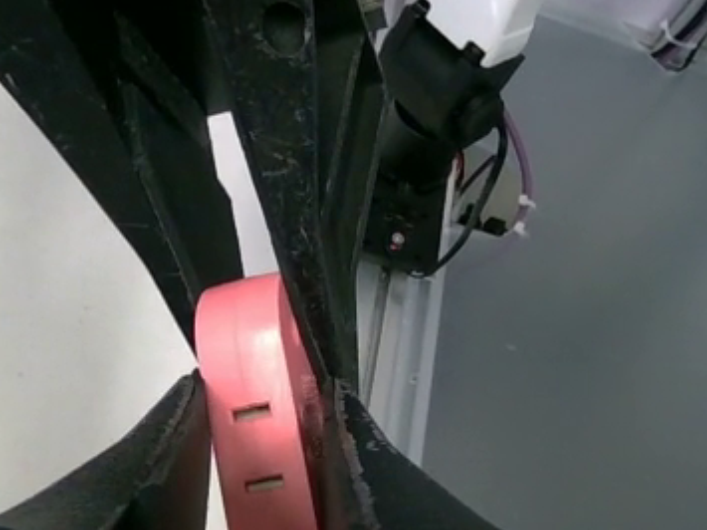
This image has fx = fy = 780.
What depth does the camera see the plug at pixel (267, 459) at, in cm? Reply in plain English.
The distance from the camera to the plug at pixel (267, 459) is 13.4 cm.

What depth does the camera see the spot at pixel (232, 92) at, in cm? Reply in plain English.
The distance from the camera to the spot at pixel (232, 92) is 12.7 cm.

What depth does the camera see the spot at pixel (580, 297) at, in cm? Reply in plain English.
The distance from the camera to the spot at pixel (580, 297) is 62.2 cm.

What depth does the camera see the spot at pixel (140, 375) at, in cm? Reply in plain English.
The distance from the camera to the spot at pixel (140, 375) is 48.2 cm.

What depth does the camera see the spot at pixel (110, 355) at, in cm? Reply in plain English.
The distance from the camera to the spot at pixel (110, 355) is 48.3 cm.

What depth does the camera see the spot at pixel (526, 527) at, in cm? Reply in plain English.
The distance from the camera to the spot at pixel (526, 527) is 50.3 cm.

